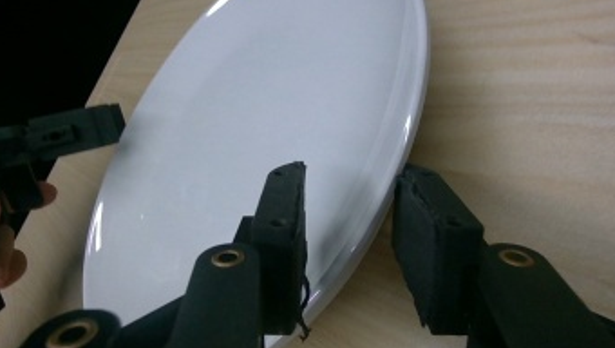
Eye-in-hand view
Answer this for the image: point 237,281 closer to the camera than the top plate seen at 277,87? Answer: Yes
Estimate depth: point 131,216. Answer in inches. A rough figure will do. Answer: 9 inches
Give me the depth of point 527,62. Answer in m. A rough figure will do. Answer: 0.13 metres
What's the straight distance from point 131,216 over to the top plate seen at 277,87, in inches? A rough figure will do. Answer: 4 inches
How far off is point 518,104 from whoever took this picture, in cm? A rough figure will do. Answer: 12 centimetres
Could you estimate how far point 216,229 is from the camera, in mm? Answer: 190 millimetres
